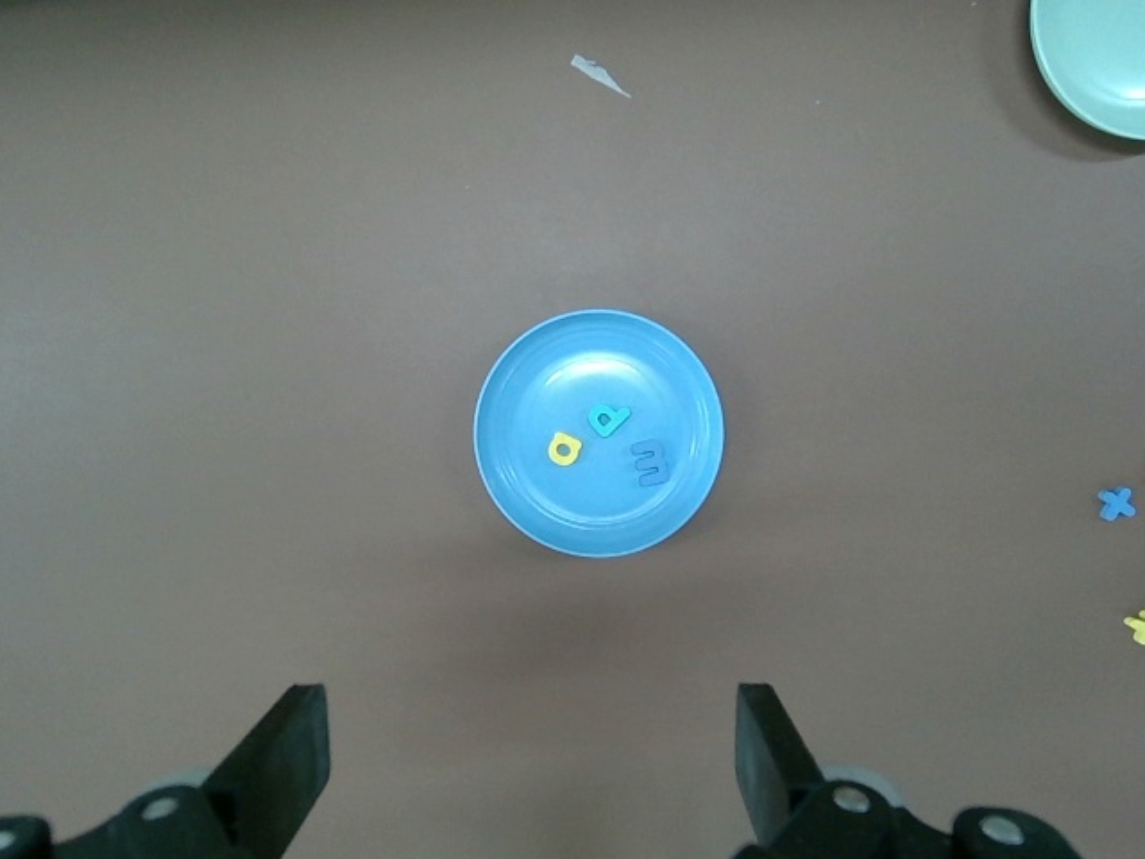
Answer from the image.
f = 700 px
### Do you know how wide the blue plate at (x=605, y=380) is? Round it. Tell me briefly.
From the image, the width of the blue plate at (x=605, y=380) is estimated at 8 in.

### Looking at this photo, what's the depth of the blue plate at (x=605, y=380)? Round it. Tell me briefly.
From the lens, the blue plate at (x=605, y=380) is about 22 in away.

